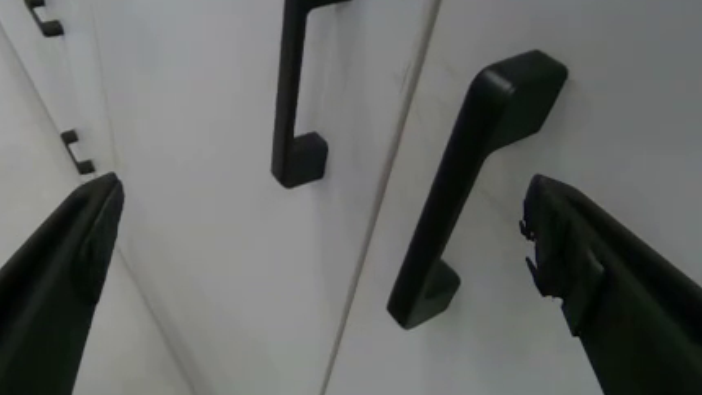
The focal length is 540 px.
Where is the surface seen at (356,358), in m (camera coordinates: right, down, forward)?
(0.002, 0.077, 0.252)

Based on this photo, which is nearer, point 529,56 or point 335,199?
point 529,56

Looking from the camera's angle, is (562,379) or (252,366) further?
(252,366)

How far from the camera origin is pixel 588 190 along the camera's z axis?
0.130 m

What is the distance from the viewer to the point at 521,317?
0.161m

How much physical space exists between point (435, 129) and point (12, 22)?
1.145 meters

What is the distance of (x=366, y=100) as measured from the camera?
0.183 metres

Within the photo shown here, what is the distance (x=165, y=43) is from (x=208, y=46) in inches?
3.01

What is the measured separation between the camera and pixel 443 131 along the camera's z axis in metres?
0.158

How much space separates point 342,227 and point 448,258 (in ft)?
0.186

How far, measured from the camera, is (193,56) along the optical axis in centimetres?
30.8

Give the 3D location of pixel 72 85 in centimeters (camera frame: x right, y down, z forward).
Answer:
(-37.9, -15.2, 68.1)

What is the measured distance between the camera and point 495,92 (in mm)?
115

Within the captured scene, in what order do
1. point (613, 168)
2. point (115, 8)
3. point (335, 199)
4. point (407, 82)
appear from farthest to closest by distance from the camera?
point (115, 8) → point (335, 199) → point (407, 82) → point (613, 168)

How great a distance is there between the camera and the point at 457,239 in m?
0.174

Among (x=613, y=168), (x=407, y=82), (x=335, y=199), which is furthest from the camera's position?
(x=335, y=199)

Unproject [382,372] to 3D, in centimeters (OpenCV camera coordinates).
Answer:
(1.3, 7.8, 23.6)

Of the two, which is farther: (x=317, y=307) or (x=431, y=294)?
(x=317, y=307)

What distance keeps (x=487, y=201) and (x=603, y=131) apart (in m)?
0.042

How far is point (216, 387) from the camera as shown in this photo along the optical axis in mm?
563

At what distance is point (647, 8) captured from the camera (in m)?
0.107

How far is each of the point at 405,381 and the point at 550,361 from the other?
0.080 metres

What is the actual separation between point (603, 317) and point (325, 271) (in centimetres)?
16.7
